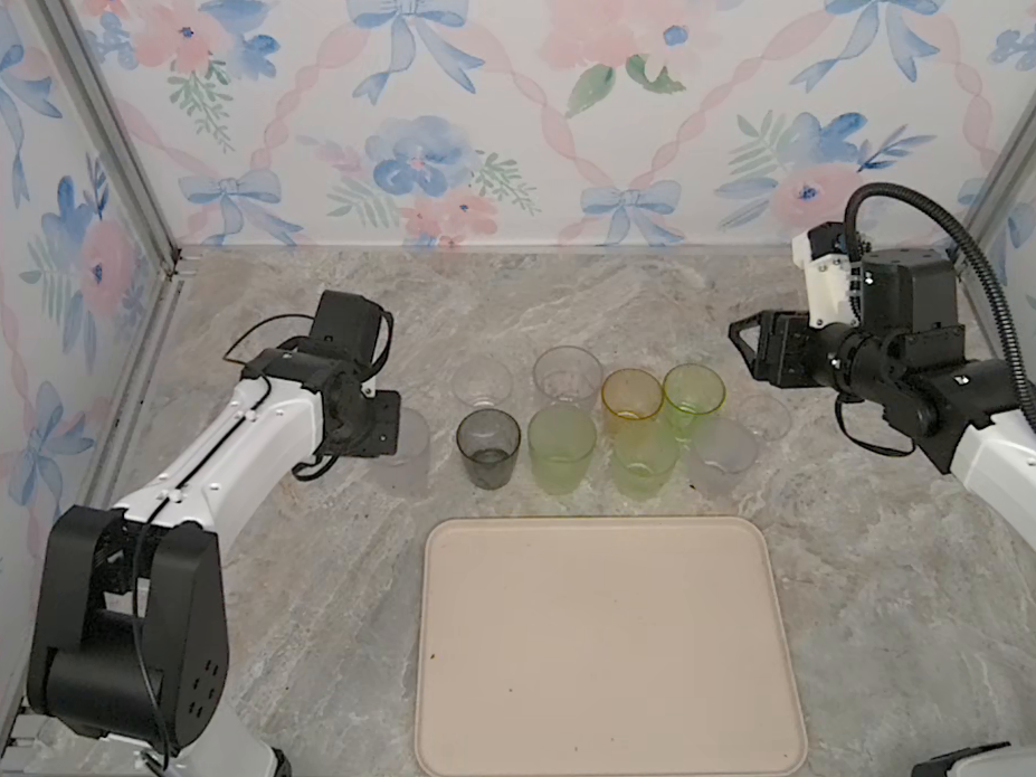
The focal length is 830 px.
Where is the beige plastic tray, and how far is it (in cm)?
(554, 647), 86.9 cm
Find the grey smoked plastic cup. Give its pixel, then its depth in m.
(488, 444), 1.042 m
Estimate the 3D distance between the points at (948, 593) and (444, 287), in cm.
73.6
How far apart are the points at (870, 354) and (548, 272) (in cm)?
61.5
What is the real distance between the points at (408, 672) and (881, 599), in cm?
51.7
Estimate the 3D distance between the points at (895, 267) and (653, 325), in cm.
54.6
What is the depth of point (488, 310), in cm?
118.3
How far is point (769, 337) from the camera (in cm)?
74.8
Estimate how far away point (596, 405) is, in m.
1.005
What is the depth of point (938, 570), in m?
0.933
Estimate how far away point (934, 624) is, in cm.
89.3
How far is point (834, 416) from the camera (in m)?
0.736
